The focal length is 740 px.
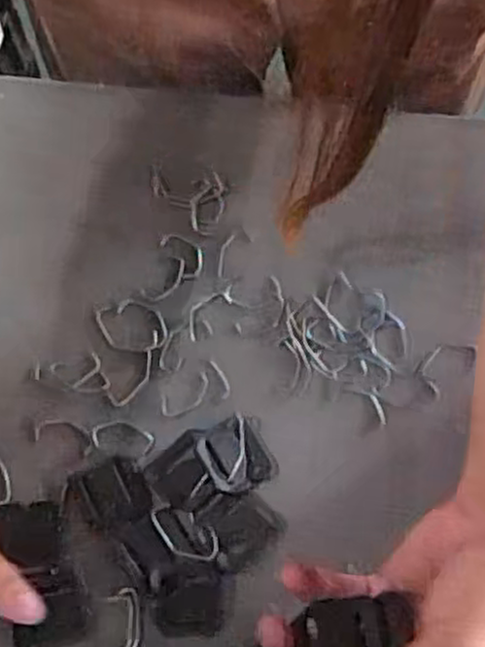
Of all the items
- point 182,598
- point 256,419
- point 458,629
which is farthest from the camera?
point 256,419

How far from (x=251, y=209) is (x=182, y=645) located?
24.9 cm

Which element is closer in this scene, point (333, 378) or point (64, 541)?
point (64, 541)

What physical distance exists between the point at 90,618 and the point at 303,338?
187 mm

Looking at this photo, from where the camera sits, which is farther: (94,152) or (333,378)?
(94,152)

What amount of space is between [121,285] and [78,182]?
0.073 meters

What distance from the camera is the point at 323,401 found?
41.1 centimetres

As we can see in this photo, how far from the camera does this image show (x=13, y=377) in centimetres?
41.3

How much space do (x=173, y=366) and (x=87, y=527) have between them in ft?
0.326

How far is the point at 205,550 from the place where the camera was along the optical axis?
0.372m

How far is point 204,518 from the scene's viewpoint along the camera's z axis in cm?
37.8

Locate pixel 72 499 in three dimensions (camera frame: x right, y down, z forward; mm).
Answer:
(-89, 93, 384)

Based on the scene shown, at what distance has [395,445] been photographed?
40.2cm

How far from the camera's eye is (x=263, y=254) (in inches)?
17.37

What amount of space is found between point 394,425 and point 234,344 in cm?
10.0

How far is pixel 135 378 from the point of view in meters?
0.414

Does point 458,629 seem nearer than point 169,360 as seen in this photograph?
Yes

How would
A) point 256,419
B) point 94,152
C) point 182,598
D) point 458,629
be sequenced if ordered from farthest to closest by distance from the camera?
point 94,152 > point 256,419 > point 182,598 > point 458,629

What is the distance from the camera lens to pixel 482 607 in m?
0.245

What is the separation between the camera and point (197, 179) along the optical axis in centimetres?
46.0

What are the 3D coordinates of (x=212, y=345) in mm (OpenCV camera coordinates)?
(-17, 13, 422)

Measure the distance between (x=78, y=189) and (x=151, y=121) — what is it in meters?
0.063

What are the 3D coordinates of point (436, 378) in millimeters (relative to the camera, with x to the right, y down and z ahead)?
(109, 31, 416)
